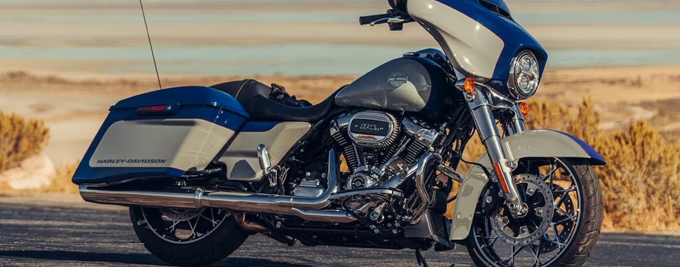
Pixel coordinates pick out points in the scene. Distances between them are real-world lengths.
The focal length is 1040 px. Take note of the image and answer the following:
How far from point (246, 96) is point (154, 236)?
1370mm

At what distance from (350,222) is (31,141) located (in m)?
18.7

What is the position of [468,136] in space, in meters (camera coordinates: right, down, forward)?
(0.92, 0.02, 7.44)

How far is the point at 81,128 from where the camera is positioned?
4453 centimetres

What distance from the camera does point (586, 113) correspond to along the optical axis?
65.1 ft

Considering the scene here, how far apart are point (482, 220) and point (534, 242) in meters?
0.39

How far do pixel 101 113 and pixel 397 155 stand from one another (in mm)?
42233

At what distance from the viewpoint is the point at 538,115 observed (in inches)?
797

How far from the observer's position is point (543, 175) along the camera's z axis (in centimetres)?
696

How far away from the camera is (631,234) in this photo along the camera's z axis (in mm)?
13987

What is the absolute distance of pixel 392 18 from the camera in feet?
25.3

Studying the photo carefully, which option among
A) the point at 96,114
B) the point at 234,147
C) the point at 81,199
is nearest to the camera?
the point at 234,147

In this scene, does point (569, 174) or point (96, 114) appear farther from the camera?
point (96, 114)

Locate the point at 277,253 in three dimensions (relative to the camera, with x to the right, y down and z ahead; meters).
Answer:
(-0.59, 1.13, 9.75)

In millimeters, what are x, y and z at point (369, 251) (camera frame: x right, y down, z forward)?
(290, 1172, 10311)

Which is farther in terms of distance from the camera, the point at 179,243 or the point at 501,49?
the point at 179,243

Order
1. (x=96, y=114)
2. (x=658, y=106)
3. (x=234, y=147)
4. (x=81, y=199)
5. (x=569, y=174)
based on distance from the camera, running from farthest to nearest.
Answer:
(x=96, y=114)
(x=658, y=106)
(x=81, y=199)
(x=234, y=147)
(x=569, y=174)

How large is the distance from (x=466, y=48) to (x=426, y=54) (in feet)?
1.70

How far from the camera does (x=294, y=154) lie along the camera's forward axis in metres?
7.86

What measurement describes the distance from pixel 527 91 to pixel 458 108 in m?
0.51

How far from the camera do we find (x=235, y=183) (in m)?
8.08

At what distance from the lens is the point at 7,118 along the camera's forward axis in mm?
24444

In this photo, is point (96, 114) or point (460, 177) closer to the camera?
point (460, 177)
